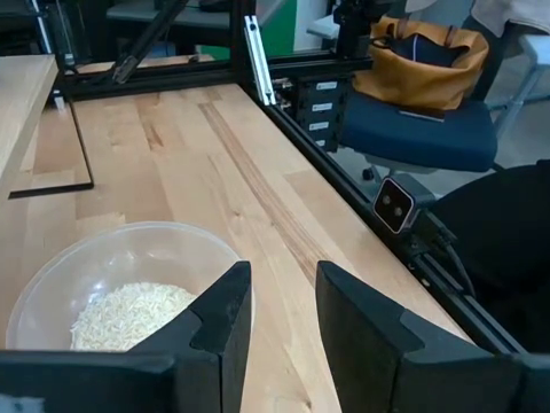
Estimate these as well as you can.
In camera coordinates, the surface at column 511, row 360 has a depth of four centimetres.
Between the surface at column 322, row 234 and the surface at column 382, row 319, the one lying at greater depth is the surface at column 322, row 234.
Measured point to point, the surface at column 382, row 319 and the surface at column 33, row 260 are thirty-nine centimetres apart.
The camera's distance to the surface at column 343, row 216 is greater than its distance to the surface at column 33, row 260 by ten centimetres.
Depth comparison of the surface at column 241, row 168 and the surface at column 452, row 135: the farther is the surface at column 452, row 135.
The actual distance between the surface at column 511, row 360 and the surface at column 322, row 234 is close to thirty-nine centimetres.
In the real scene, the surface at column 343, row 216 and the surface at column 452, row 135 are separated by seventy-six centimetres, point to point.
